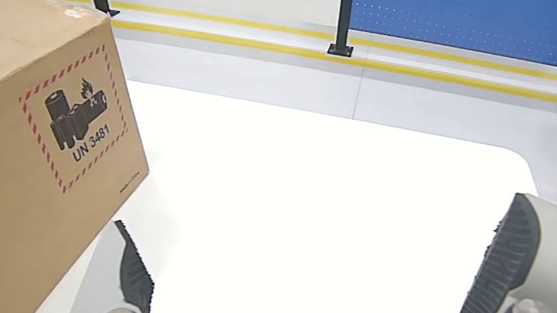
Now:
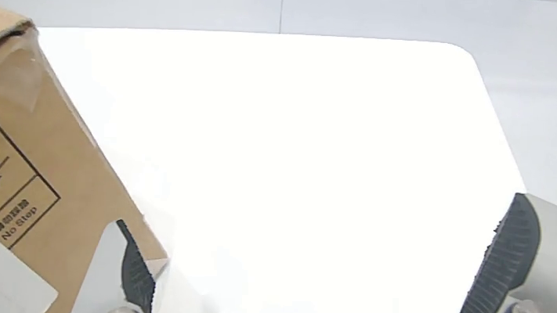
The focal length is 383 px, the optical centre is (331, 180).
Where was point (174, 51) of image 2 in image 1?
[302, 123]
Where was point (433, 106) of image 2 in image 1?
[495, 193]
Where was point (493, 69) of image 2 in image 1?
[547, 178]
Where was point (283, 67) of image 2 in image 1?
[381, 147]
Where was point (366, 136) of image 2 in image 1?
[441, 206]
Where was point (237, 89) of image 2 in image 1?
[347, 157]
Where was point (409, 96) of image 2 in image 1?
[476, 183]
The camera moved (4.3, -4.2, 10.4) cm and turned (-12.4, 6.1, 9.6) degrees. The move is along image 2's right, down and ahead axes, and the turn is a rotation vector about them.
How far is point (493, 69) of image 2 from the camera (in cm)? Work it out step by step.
Match in image 1: (547, 178)
Lens distortion: small
With the camera's turn undone = (547, 178) rotated by (12.4, -6.1, -9.6) degrees = (492, 64)
Shift in y = 64 - 69 = -5 px, too small to triangulate
Estimated depth ≈ 142.3 cm
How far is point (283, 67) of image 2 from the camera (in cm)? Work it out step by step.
Match in image 1: (381, 147)
Lens distortion: small
With the camera's turn undone = (381, 147) rotated by (12.4, -6.1, -9.6) degrees = (328, 57)
Shift in x = 328 - 283 = 45 px
Pixels from centre = 328 - 331 = -3 px
Depth = (focal length · move right - pixels from centre · move ahead) / shift = (383 · 4.3 - (-3) · 10.4) / 45 = (1646.9 - (-31.2)) / 45 = 1678.1 / 45 = 37.3 cm
